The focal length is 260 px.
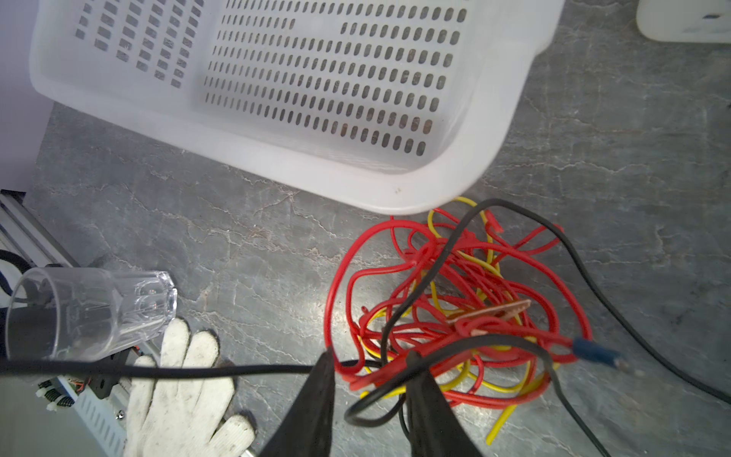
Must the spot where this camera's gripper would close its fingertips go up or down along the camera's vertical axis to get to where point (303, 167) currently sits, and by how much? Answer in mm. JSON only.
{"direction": "up", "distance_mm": 70}

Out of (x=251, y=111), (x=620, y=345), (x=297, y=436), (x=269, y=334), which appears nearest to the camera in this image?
(x=297, y=436)

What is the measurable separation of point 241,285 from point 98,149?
30.2 cm

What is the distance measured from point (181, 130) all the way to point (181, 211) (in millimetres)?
190

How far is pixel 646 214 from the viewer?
148 millimetres

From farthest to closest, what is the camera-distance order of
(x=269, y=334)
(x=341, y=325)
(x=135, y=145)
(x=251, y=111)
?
(x=135, y=145) → (x=251, y=111) → (x=269, y=334) → (x=341, y=325)

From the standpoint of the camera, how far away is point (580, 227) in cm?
15.8

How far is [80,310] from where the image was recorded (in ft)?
0.668

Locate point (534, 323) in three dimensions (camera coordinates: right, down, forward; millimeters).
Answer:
(104, 62, 162)

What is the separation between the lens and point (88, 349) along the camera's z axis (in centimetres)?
21.2

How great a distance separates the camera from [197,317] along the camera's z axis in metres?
0.260

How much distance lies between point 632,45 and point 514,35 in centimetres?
14.4

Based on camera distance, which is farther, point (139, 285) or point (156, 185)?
point (156, 185)

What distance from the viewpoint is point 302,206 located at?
22.7 centimetres

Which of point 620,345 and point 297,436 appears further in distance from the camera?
point 620,345

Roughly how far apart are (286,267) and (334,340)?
0.234 feet

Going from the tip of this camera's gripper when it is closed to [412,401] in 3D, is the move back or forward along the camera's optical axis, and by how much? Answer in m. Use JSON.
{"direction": "back", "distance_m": 0.025}

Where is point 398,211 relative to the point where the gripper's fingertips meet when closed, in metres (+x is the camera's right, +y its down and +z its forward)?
(0.011, -0.053, -0.005)

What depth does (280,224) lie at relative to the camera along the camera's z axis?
0.234 meters

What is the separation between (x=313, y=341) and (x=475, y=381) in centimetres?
12.5

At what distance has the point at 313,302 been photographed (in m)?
0.216

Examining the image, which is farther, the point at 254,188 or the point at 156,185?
the point at 156,185

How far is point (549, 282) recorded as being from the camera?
161mm

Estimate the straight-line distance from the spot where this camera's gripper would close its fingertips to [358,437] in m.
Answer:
0.145

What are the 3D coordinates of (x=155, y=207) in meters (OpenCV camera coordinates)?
(-0.247, -0.013, 0.296)

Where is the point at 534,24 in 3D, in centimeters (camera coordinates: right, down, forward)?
(5.1, -5.7, 7.9)

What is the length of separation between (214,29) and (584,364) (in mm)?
420
